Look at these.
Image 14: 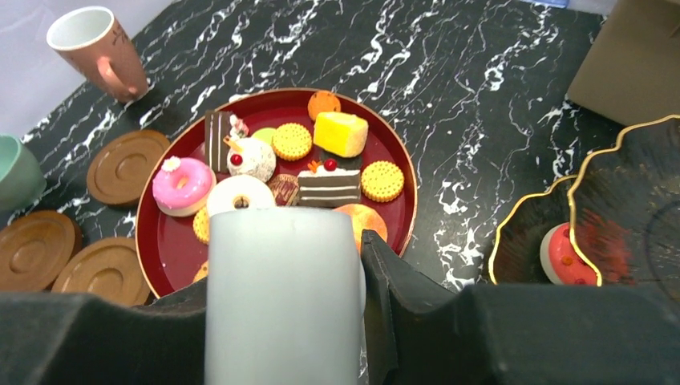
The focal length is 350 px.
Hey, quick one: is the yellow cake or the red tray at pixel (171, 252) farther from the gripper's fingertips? The red tray.
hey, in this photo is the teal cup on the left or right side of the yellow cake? Left.
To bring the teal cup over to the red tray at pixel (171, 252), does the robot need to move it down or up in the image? Down.
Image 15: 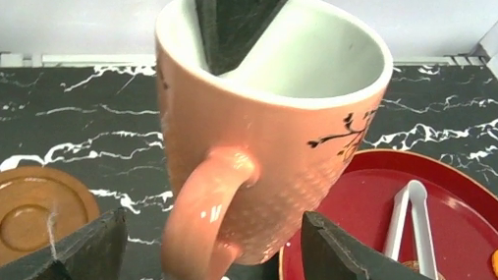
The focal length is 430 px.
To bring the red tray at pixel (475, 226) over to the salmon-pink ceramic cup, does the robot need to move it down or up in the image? Up.
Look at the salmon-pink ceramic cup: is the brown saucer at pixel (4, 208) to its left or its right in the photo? Left.
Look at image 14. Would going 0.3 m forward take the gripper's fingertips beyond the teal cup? Yep.
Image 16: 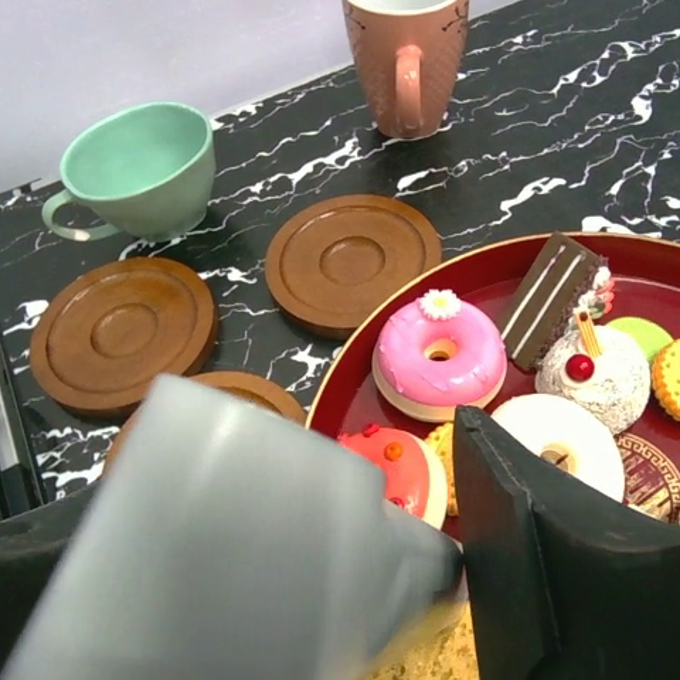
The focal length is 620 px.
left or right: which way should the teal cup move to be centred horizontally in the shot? Right.
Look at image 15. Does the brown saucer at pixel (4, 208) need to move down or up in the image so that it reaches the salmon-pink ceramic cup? Up.
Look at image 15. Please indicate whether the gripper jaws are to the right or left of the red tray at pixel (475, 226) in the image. Left.
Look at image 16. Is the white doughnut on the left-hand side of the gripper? Nope.
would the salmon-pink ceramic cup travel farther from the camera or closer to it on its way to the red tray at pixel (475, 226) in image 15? Farther.
